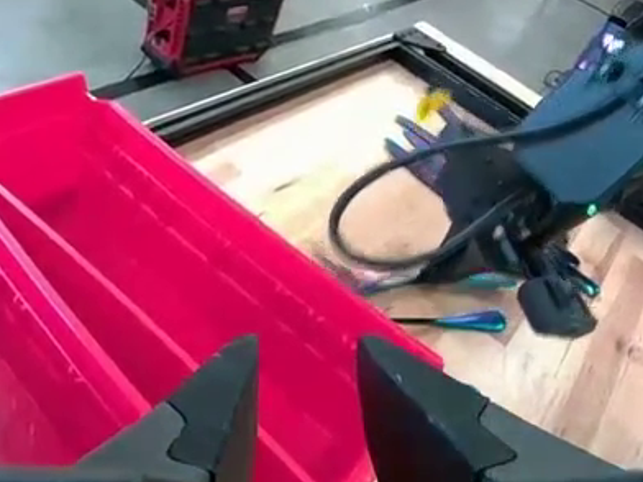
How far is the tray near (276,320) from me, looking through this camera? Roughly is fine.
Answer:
About 32 centimeters.
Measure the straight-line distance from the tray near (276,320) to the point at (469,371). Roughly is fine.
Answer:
Looks like 19 centimeters.
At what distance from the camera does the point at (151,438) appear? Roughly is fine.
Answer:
Somewhere near 6 centimeters.
